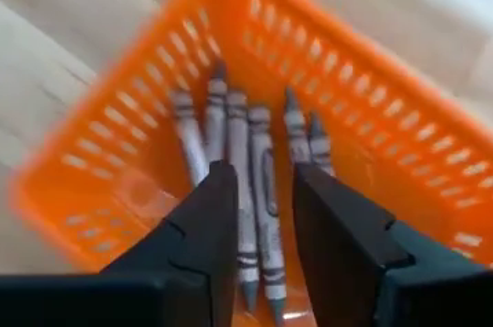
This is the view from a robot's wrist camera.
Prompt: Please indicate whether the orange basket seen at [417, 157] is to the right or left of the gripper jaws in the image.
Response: Right

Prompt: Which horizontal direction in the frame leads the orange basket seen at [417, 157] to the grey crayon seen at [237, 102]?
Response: Left

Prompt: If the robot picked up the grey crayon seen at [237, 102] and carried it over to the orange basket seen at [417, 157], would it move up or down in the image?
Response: Down

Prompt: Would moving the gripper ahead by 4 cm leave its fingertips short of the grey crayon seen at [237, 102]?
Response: Yep

